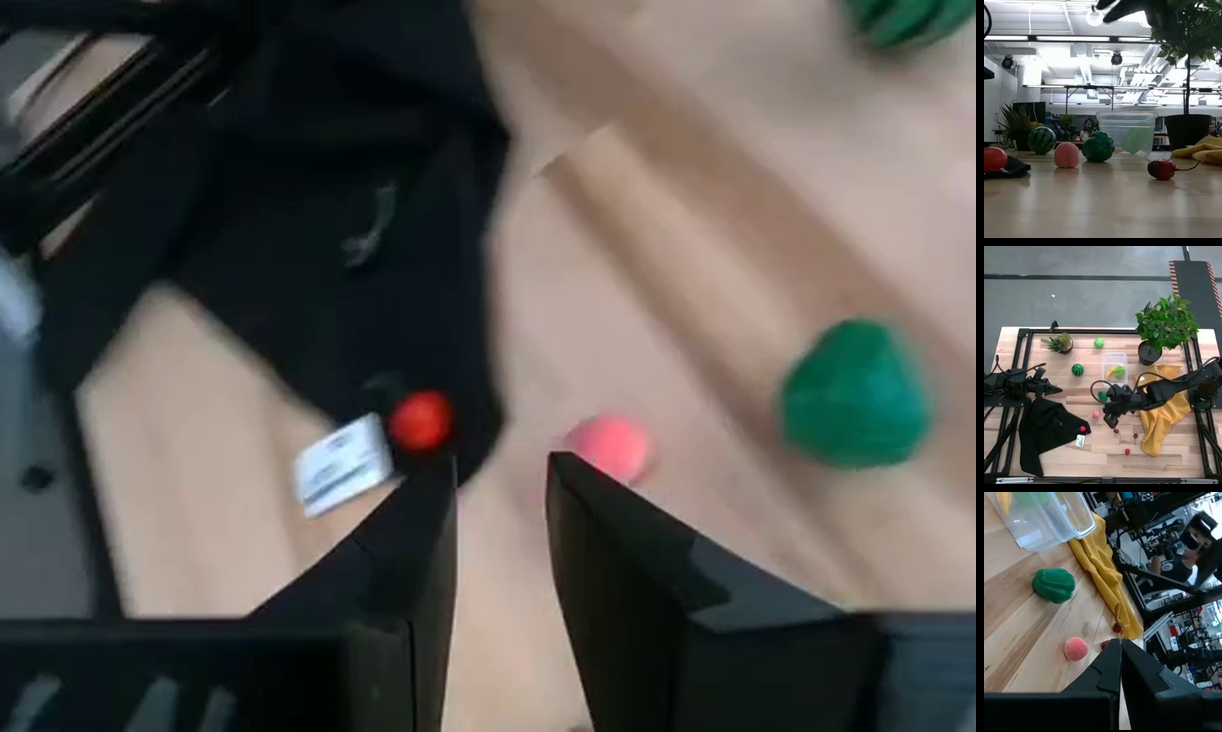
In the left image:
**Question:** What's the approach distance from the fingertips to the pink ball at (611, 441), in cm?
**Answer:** 14.5 cm

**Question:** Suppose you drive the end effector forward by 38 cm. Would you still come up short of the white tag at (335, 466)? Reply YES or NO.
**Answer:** NO

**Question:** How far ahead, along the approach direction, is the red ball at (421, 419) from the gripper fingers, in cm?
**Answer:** 18.7 cm

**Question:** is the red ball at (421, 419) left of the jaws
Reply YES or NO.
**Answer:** YES

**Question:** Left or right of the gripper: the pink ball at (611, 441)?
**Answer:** right

